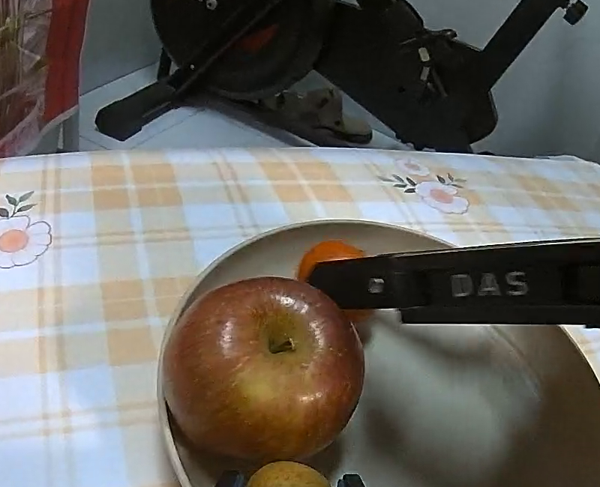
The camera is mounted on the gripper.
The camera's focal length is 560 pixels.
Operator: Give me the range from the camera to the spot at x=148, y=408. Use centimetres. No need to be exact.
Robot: 20cm
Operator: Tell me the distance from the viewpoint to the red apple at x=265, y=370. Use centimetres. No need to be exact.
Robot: 16cm
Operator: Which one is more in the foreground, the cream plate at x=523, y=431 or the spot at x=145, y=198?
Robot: the cream plate at x=523, y=431
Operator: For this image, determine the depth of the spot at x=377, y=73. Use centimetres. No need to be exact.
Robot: 116cm
